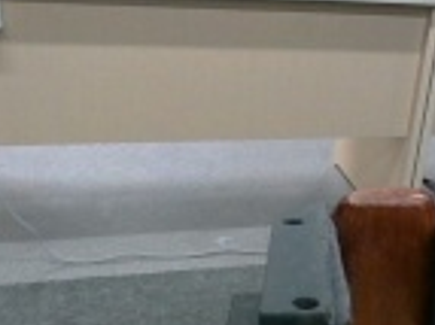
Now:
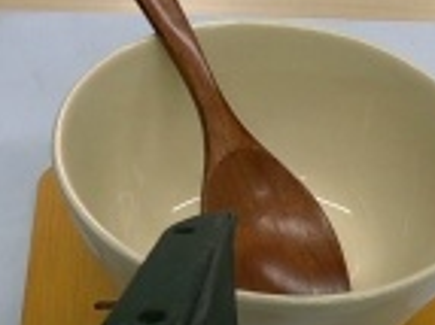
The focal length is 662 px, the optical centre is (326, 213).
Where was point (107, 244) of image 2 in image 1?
out of view
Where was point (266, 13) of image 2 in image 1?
out of view
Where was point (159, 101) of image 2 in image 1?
out of view
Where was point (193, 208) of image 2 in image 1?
out of view
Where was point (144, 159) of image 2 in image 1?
out of view
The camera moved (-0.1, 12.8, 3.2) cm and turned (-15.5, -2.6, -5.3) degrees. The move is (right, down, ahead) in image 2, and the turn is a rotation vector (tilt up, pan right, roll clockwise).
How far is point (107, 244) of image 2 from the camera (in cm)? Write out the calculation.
Match in image 1: out of view, so can't triangulate
Estimated depth ~ 14.8 cm
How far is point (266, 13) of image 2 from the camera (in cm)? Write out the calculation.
Match in image 1: out of view, so can't triangulate
Estimated depth ~ 40.9 cm
